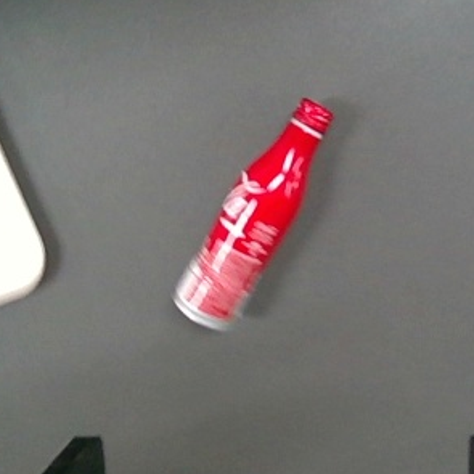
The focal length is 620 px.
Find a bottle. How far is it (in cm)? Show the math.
Location: (264, 201)
Edges: (196, 322), (317, 105)
Size in pixels = sqrt((317 - 196)**2 + (322 - 105)**2) = 248 px
Actual size ~ 18.5 cm
Depth = focal length * actual size / size in pixels = 620 * 18.5 / 248 = 46.2 cm
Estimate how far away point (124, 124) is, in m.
0.484
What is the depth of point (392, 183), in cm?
48.7
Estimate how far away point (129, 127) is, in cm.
48.5
